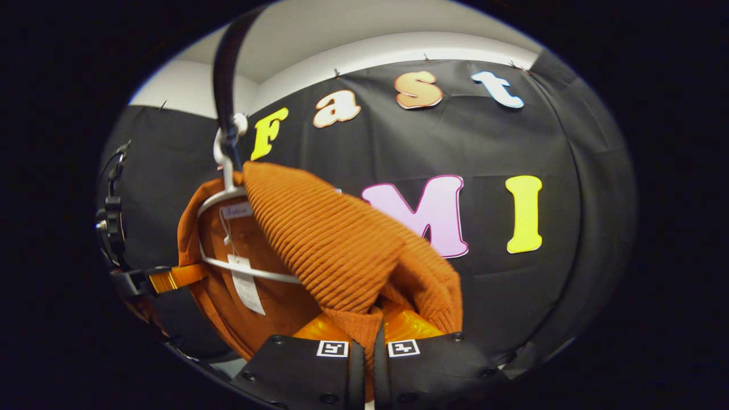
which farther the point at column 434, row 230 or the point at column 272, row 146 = the point at column 272, row 146
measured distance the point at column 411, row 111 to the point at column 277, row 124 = 690mm
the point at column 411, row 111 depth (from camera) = 585mm
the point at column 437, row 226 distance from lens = 526mm
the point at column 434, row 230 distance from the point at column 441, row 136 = 365mm
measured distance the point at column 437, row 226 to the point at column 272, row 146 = 861mm
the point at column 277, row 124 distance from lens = 794mm
